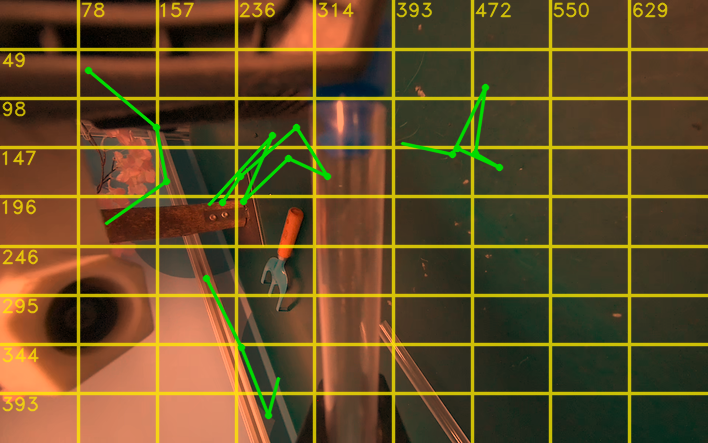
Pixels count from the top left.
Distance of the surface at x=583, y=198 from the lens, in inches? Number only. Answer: 5.7
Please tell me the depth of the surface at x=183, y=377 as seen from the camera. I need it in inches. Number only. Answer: 18.9
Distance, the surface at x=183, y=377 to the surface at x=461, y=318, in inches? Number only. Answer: 20.9
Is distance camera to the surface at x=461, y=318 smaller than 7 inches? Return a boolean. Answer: false
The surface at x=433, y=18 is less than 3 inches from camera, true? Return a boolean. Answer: false
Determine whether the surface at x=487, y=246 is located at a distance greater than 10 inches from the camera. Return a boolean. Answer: false
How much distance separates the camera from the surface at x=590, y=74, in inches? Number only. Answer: 5.3
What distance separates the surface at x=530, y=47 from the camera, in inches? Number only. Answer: 5.9
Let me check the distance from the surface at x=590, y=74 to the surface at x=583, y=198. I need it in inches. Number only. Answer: 2.5
